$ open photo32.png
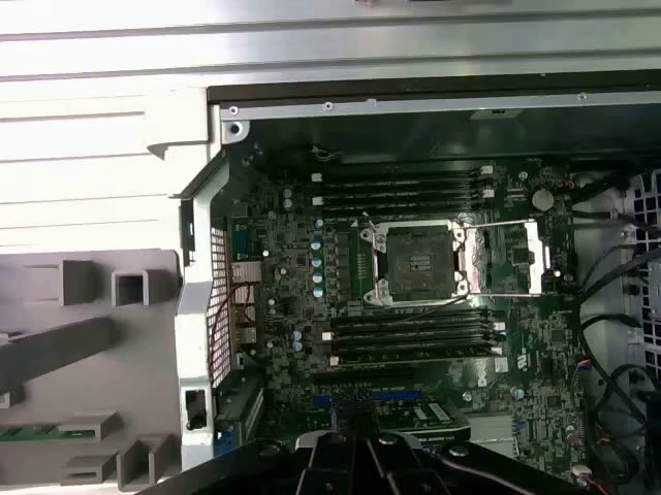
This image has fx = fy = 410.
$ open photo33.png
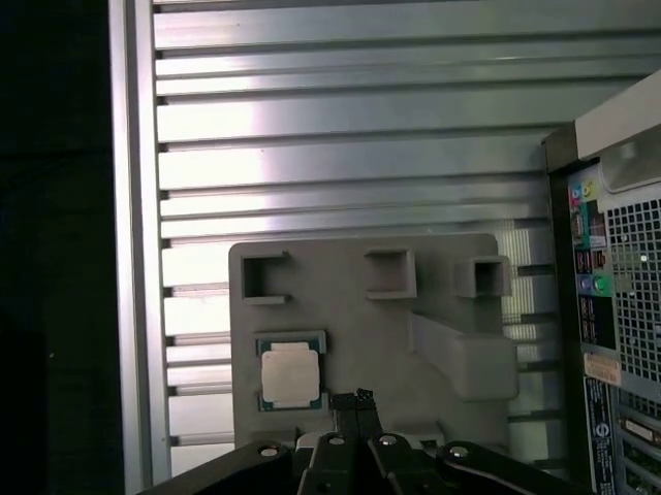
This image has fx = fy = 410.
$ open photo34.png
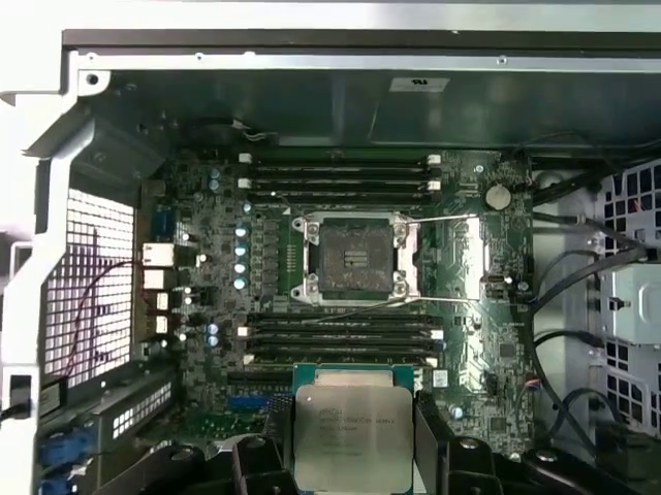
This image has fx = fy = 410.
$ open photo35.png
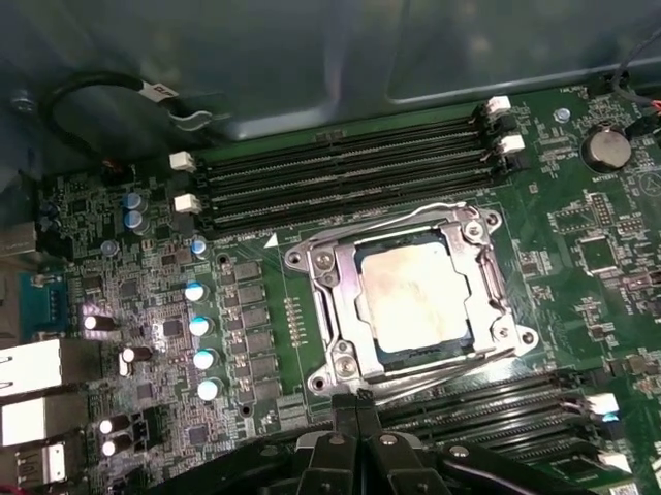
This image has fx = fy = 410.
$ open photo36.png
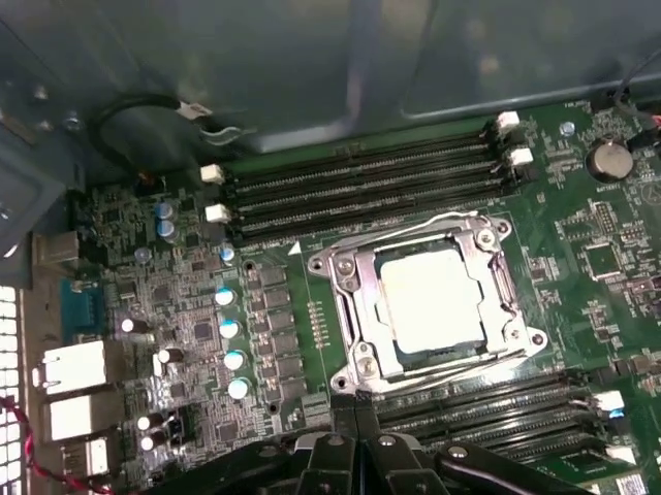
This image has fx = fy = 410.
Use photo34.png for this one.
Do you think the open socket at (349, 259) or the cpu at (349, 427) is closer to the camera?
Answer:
The cpu.
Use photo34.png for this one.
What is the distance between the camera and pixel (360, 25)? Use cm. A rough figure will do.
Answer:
18 cm.
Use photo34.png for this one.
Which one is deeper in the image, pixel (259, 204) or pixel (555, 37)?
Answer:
Pixel (259, 204).
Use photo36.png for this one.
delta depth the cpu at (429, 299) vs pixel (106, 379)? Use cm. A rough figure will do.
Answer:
3 cm.
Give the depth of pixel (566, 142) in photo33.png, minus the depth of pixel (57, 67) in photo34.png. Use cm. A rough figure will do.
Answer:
11 cm.
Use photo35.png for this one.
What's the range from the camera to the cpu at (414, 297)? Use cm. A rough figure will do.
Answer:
18 cm.
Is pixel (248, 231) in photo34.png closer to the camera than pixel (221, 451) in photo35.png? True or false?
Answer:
False.
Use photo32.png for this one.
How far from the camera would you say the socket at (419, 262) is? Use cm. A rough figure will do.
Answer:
36 cm.
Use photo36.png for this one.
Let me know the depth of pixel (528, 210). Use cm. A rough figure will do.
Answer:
21 cm.
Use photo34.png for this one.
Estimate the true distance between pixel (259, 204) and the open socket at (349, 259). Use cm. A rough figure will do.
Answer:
8 cm.
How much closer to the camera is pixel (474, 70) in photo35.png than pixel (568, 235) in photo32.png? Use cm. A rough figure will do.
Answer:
18 cm.
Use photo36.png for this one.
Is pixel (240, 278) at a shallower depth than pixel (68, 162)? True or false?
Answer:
False.
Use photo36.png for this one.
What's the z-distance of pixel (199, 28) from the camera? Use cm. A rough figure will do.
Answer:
13 cm.
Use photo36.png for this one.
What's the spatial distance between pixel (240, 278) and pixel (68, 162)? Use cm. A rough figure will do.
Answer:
8 cm.
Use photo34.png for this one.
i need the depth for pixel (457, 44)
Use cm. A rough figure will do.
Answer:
18 cm.
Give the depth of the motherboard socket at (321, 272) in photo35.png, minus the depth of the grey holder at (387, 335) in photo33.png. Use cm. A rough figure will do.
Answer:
-15 cm.
